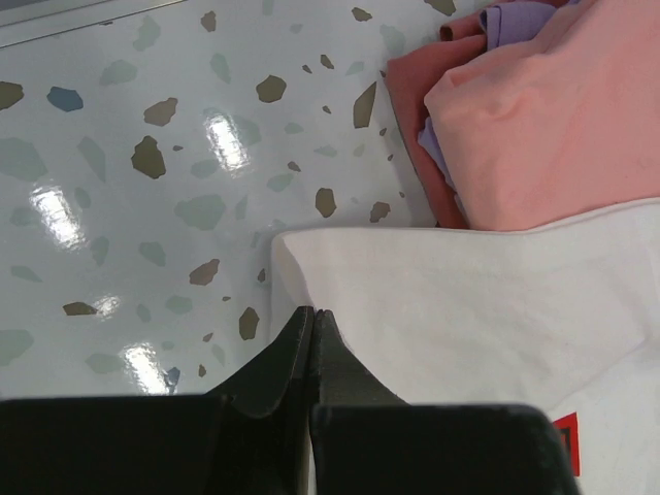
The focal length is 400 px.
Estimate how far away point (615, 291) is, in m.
0.254
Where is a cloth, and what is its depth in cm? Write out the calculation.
Position in the image: (547, 123)
Edge pixels: (537, 35), (581, 211)
Size in the image = sqrt((581 - 537)^2 + (211 - 35)^2) = 181 px
True size ≈ 10.4 cm
Depth = focal length * true size / size in the image = 400 * 10.4 / 181 = 23.0 cm
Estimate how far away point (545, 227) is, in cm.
22.4
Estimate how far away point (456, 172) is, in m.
0.223
